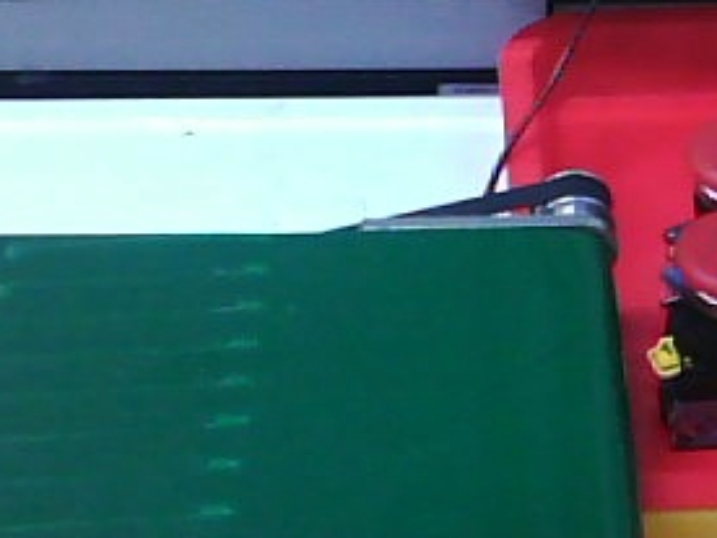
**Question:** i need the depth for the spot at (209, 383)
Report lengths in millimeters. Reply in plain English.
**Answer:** The camera is separated from the spot at (209, 383) by 362 mm.

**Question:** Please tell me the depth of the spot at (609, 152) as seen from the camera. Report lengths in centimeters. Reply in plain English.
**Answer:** The depth of the spot at (609, 152) is 53 cm.

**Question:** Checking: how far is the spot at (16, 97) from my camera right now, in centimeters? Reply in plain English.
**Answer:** The spot at (16, 97) has a depth from the camera of 59 cm.

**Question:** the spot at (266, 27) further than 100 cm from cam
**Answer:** no

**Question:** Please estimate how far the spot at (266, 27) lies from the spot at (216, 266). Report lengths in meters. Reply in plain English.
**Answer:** The direct distance between the spot at (266, 27) and the spot at (216, 266) works out to 0.19 m.

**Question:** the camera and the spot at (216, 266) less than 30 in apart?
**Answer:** yes

